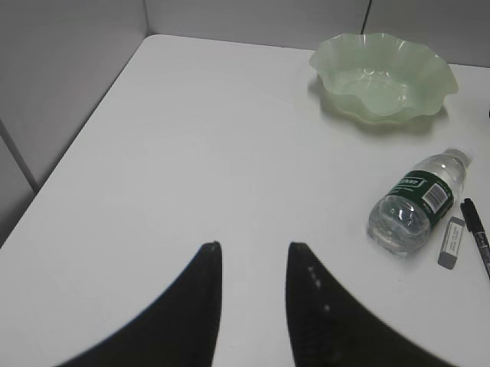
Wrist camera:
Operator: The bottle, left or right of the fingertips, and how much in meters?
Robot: right 0.157 meters
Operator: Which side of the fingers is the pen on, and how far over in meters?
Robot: right 0.256 meters
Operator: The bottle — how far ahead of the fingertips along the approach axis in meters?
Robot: 0.244 meters
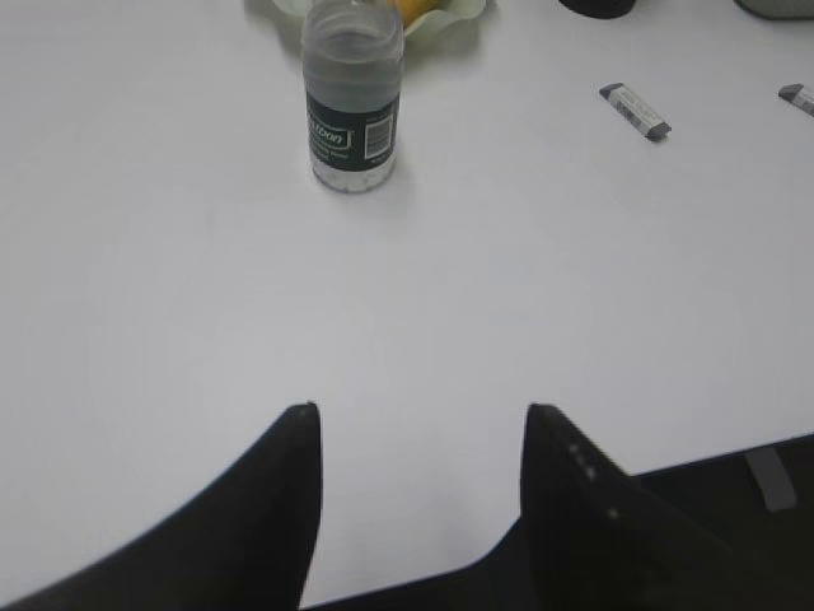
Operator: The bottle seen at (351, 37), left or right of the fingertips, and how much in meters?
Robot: left 0.033 meters
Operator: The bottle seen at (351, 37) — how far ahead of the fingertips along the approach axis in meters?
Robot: 0.247 meters
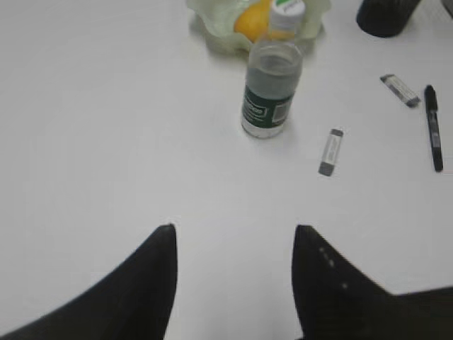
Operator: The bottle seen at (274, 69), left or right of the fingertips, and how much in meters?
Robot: right 0.043 meters
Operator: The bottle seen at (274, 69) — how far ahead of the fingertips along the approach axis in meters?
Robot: 0.256 meters
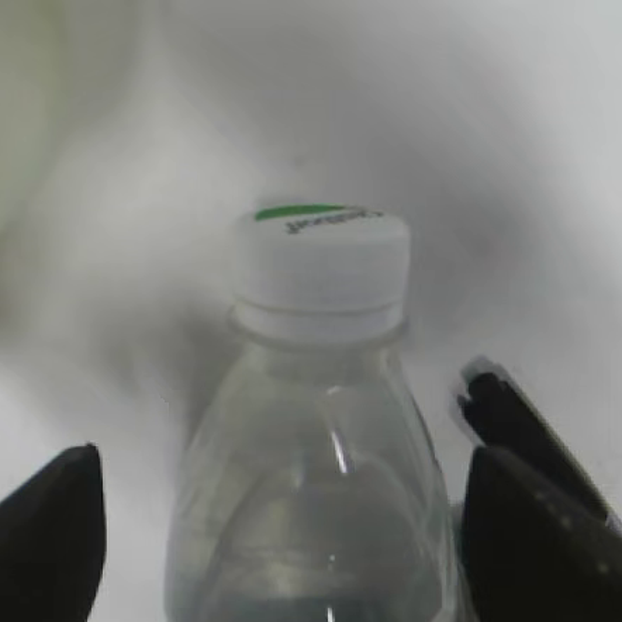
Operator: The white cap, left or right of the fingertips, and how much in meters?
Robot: right 0.008 meters
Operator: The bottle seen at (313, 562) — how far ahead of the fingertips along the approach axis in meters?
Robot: 0.040 meters
